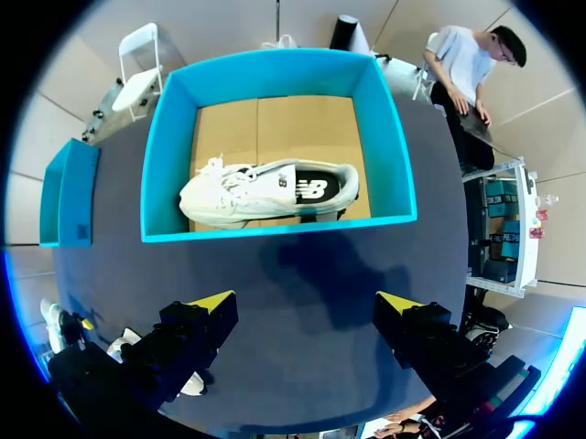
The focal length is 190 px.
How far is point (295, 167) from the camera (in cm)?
26.4
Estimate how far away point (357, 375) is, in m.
0.351
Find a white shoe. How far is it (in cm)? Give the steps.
Position in the image: (265, 192)
Edge pixels: (268, 219), (269, 163)
Apparent span = √((269 − 268)² + (219 − 163)²) = 56 px
True span ≈ 7.5 cm
Depth = focal length × true span / apparent span = 190 × 7.5 / 56 = 25.4 cm
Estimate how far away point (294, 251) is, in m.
0.348
